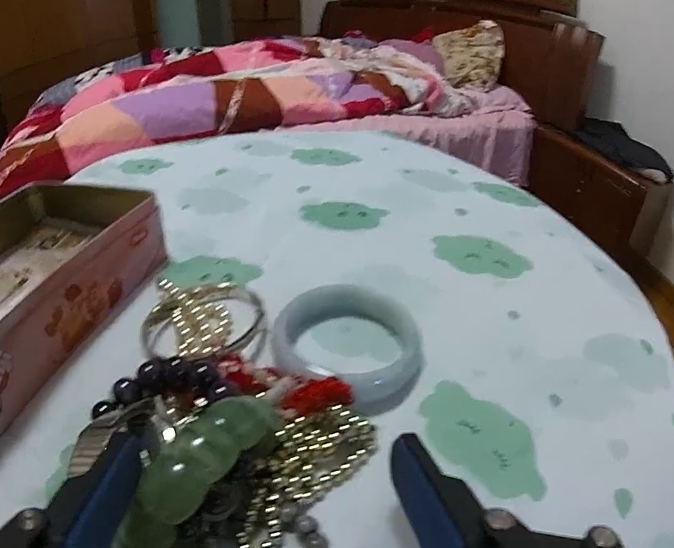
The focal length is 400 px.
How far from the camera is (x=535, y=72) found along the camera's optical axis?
4.623 ft

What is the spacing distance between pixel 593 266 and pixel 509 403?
168 mm

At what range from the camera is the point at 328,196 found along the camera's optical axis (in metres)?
0.334

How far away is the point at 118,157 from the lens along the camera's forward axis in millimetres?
413

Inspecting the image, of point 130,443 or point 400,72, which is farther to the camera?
point 400,72

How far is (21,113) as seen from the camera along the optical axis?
2270 millimetres

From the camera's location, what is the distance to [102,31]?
2.351m

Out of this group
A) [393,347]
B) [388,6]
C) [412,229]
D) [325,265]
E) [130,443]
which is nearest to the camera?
[130,443]

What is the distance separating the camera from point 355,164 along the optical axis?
15.29 inches

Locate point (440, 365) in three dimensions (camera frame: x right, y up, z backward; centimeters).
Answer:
(5.2, -4.3, -19.0)

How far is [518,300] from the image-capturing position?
233mm

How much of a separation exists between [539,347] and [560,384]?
2.7 centimetres

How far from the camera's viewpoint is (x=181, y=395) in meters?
0.149

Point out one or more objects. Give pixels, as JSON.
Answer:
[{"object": "pale jade bangle", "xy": [358, 379]}, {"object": "green bead bracelet", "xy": [203, 456]}]

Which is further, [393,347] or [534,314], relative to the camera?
[534,314]

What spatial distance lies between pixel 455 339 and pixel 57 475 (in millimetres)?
204

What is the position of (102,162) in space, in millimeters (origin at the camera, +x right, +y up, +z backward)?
(-271, 144, -407)

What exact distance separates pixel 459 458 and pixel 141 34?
3.526 metres
